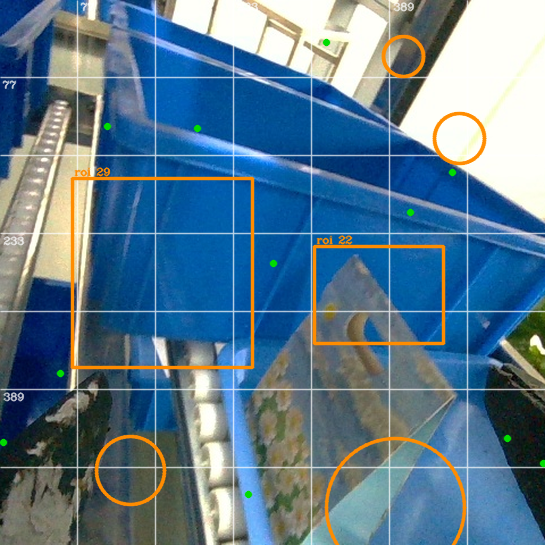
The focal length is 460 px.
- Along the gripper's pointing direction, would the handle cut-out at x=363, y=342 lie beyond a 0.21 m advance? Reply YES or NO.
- NO.
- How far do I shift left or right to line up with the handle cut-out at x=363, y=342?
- From here, 0.047 m to the right.
